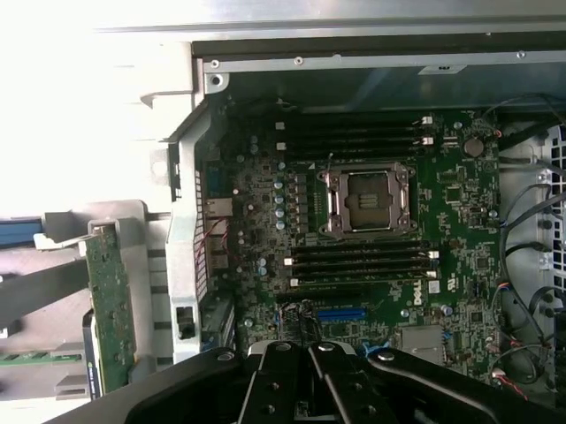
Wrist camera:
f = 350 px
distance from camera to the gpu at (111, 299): 13 inches
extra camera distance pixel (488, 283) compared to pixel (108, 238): 2 inches
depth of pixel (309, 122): 14 inches
